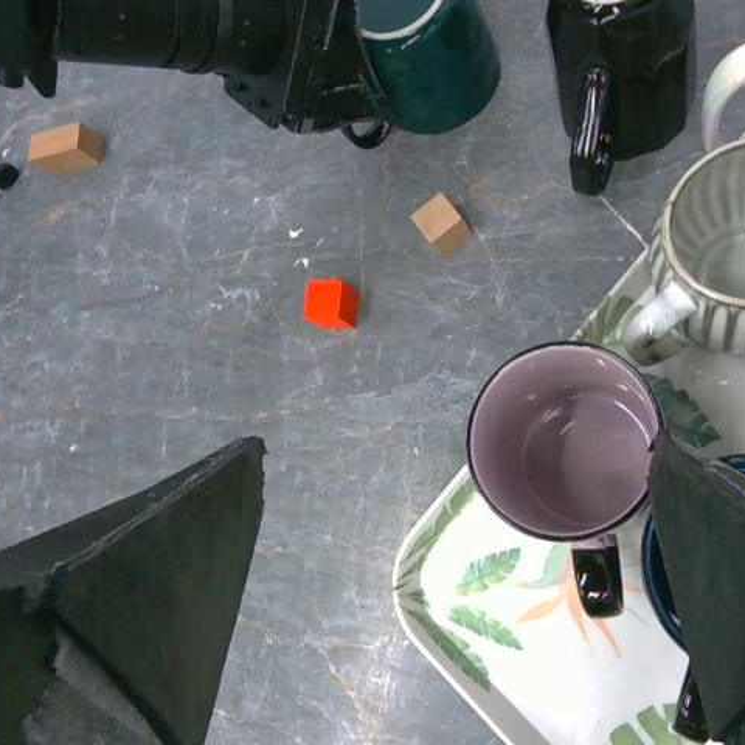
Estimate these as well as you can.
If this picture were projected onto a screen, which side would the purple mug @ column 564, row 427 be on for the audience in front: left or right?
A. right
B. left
A

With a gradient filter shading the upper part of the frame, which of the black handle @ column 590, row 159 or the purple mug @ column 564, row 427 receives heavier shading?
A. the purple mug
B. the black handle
B

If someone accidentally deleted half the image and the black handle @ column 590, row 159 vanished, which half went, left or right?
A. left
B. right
B

